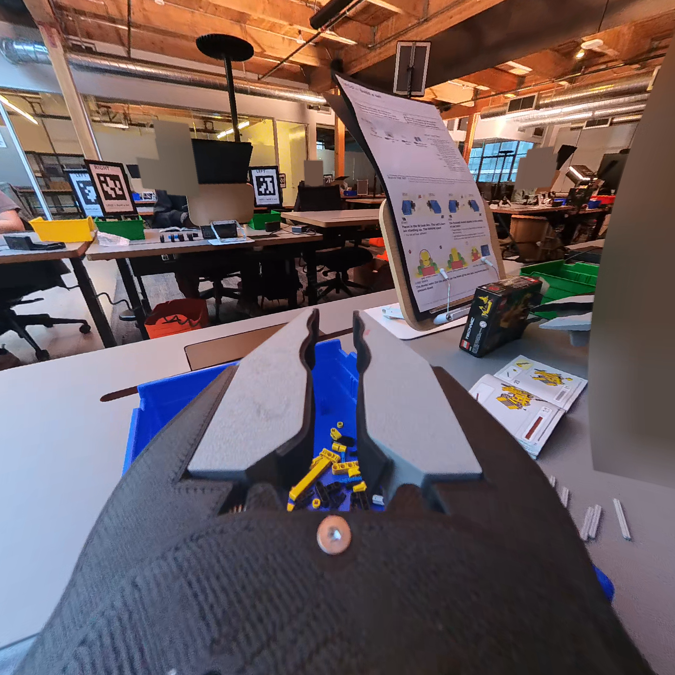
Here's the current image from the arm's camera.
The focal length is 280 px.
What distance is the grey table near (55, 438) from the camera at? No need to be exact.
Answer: roughly 0.34 m
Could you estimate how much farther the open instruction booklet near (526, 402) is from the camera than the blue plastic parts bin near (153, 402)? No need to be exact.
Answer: roughly 0.10 m
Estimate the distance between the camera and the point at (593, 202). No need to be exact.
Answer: roughly 3.95 m
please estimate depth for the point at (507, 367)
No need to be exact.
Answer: roughly 0.48 m
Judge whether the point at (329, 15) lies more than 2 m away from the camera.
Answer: yes
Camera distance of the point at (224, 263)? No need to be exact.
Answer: roughly 1.69 m
